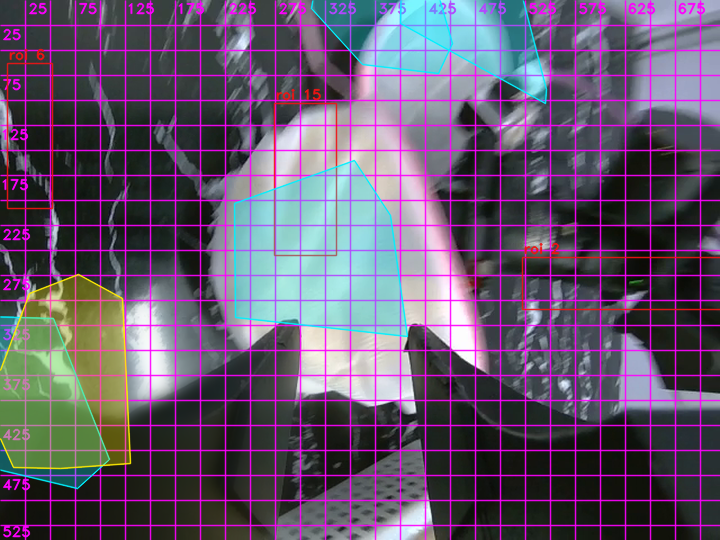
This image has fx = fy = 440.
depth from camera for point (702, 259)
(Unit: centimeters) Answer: 24.7 cm
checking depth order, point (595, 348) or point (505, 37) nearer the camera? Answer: point (505, 37)
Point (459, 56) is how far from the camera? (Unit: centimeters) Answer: 37.6 cm
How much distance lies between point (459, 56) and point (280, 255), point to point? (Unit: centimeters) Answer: 25.7 cm
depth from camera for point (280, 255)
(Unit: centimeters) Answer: 24.4 cm
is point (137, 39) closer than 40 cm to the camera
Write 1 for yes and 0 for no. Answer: 1
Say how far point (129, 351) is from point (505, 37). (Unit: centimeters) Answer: 41.8 cm
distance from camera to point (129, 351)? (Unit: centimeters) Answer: 24.5 cm
